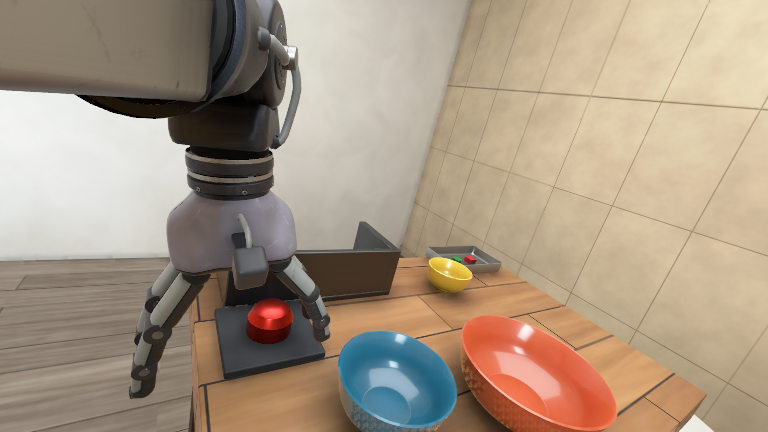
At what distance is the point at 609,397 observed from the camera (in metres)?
0.317

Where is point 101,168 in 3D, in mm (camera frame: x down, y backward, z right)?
(-238, -1594, -1415)

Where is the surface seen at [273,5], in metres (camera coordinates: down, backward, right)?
(-0.127, -0.192, -0.067)

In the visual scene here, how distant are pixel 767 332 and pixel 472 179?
1.477m

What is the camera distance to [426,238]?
8.473 feet

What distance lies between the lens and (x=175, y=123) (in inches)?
7.90

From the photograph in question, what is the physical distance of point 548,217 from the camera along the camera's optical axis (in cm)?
176.1

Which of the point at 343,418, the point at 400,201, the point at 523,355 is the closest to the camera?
the point at 343,418

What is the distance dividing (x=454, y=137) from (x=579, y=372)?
2.176 meters

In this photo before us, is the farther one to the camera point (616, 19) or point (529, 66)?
point (529, 66)

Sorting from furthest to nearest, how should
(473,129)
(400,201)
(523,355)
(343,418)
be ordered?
(400,201) > (473,129) > (523,355) > (343,418)

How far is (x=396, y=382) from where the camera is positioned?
0.328 metres

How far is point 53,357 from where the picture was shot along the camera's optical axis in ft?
3.742

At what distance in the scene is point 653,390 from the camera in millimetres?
442

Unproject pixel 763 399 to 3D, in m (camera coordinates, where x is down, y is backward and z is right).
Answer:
(0.637, -1.105, 1.318)

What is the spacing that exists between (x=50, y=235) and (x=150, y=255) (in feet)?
1.394

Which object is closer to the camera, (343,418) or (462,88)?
(343,418)

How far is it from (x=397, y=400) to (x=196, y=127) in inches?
11.50

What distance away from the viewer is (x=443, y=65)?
2383mm

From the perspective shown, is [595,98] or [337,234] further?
[337,234]

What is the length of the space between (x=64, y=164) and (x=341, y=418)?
1978 millimetres

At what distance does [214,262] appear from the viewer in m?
0.229

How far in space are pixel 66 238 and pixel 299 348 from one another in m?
2.000
